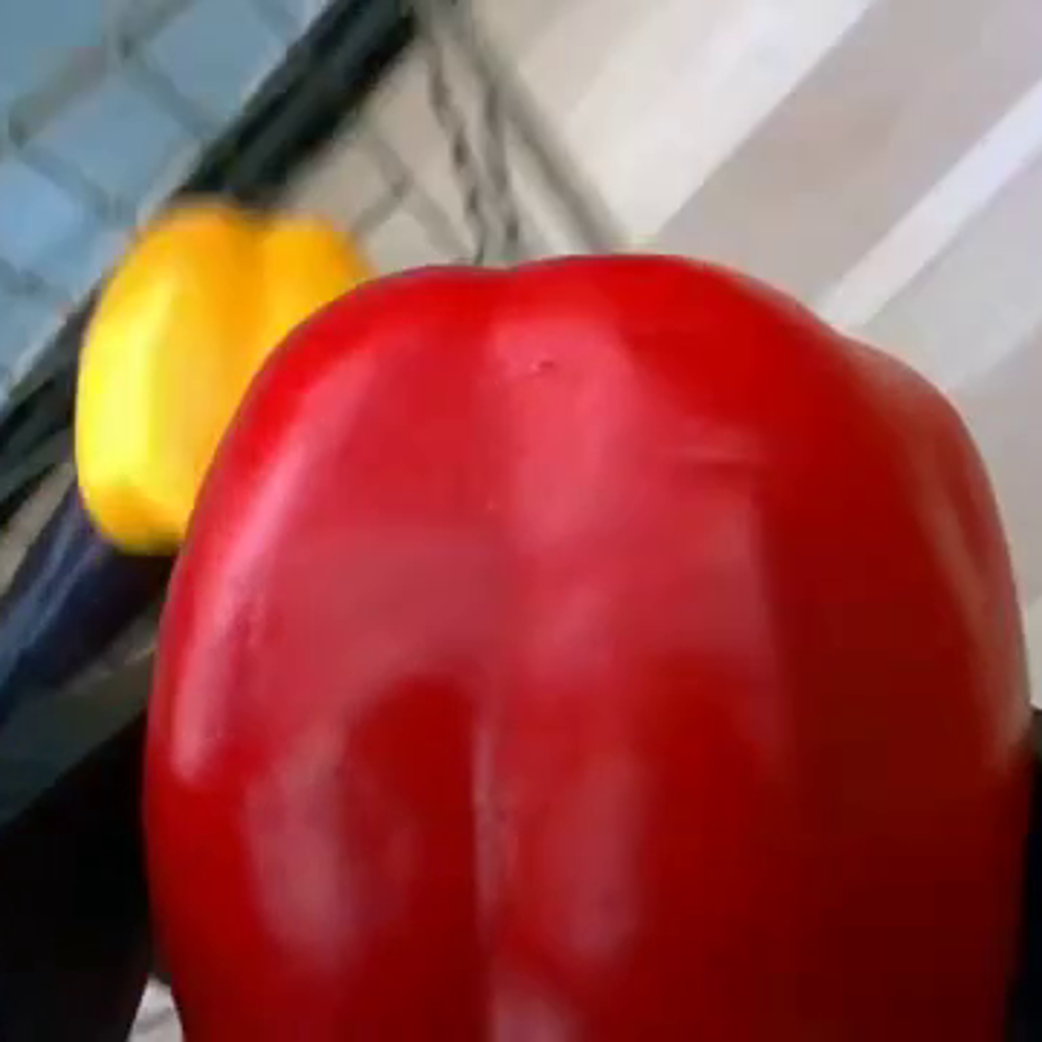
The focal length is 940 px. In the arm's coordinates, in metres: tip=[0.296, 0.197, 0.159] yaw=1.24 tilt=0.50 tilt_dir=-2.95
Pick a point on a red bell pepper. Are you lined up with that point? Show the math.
Red bell pepper: pixel (586, 638)
Spot straight below the gripper: (520, 694)
Error right in the picture ≈ 0.013 m
Error up in the picture ≈ 0.008 m
Picture right, in the arm's axes = (cos(yaw), sin(yaw)) = (cos(1.24), sin(1.24)) = (0.325, 0.946)
Picture up, in the arm's axes = (-sin(yaw), cos(yaw)) = (-0.946, 0.325)
Move = error right × picture right + error up × picture up = 0.013 × (0.325, 0.946) + 0.008 × (-0.946, 0.325) = (-0.003, 0.015) m
Target = tip + move = (0.296, 0.197) + (-0.003, 0.015) = (0.293, 0.212) m
Length of the move = √((-0.003)² + 0.015²) = 0.015 m
Lined up (within 0.02 m)? 0.015 < 0.02, so yes
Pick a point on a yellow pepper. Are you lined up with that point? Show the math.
Yellow pepper: pixel (180, 366)
Spot straight below the gripper: (520, 694)
Error right in the picture ≈ -0.083 m
Error up in the picture ≈ 0.060 m
Picture right, in the arm's axes = (cos(yaw), sin(yaw)) = (cos(1.24), sin(1.24)) = (0.325, 0.946)
Picture up, in the arm's axes = (-sin(yaw), cos(yaw)) = (-0.946, 0.325)
Move = error right × picture right + error up × picture up = -0.083 × (0.325, 0.946) + 0.060 × (-0.946, 0.325) = (-0.084, -0.059) m
Target = tip + move = (0.296, 0.197) + (-0.084, -0.059) = (0.212, 0.138) m
Length of the move = √((-0.084)² + (-0.059)²) = 0.103 m
Lined up (within 0.02 m)? 0.103 ≥ 0.02, so no
